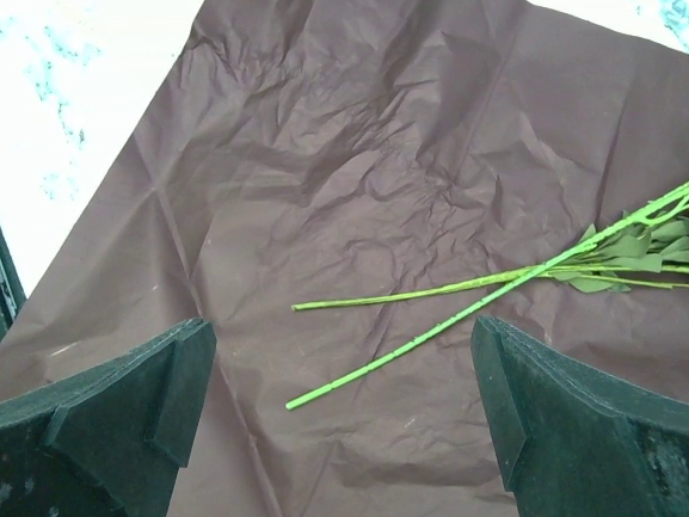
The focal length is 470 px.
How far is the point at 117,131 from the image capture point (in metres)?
0.437

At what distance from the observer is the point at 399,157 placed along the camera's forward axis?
0.386 metres

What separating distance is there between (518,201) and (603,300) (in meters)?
0.098

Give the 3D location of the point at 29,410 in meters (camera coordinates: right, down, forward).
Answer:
(-0.052, 0.025, 0.078)

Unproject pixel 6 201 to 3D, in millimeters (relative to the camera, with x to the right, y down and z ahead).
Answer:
(-311, -53, 437)

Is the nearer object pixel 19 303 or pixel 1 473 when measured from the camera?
pixel 1 473

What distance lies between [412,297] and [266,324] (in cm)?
11.7

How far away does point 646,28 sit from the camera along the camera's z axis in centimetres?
38.9

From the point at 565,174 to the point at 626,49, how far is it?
0.127 meters

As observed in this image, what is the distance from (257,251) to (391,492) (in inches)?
8.33

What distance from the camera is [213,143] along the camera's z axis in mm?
413

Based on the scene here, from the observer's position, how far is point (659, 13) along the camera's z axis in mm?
391

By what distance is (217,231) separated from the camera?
0.394 m

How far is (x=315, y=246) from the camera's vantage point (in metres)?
0.381

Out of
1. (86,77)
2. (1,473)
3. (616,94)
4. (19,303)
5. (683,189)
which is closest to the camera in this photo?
(1,473)

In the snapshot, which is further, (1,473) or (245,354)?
(245,354)

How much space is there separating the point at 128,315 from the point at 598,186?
38.9 centimetres

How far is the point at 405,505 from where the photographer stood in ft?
1.082

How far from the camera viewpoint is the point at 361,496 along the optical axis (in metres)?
0.335

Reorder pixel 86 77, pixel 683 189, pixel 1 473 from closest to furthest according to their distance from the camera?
pixel 1 473 < pixel 683 189 < pixel 86 77

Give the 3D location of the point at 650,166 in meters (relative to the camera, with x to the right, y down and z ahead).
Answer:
(0.242, -0.073, 0.361)

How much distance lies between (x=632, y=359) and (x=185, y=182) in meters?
0.381

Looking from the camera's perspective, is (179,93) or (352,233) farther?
(179,93)
